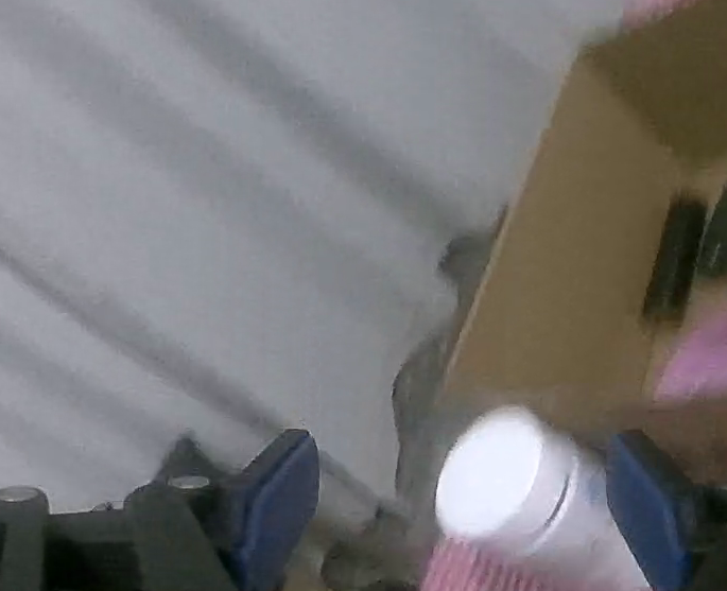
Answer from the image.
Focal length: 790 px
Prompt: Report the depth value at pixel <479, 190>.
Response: 4.9 feet

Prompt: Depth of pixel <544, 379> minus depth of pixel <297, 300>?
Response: -3.1 feet

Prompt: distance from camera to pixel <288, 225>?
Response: 4.3 feet

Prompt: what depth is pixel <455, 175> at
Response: 4.8 feet

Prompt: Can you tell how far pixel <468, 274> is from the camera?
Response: 5.0 feet

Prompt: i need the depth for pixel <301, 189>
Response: 4.3 feet

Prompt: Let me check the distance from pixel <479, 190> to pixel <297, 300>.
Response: 1.4 feet

